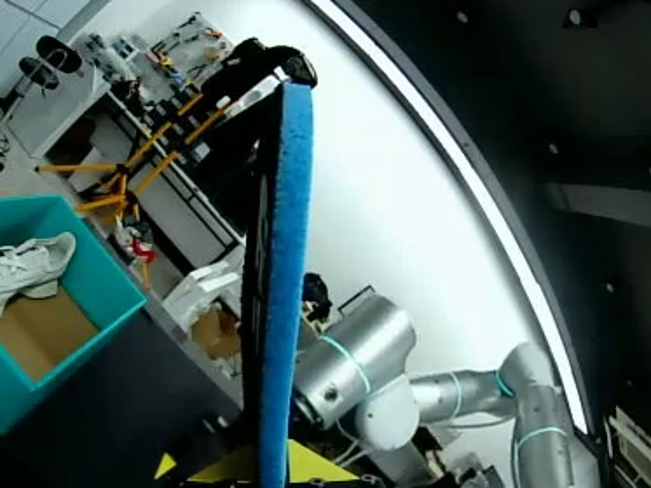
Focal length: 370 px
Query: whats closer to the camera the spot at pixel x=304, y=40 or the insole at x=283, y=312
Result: insole at x=283, y=312
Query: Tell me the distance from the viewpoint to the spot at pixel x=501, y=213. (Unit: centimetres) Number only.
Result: 282
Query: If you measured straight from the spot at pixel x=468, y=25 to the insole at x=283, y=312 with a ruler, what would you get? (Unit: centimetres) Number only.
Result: 328
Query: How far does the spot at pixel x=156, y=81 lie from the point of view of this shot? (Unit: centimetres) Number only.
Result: 284
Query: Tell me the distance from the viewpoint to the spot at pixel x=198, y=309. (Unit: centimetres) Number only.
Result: 250
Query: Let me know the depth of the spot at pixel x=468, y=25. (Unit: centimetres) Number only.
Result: 250
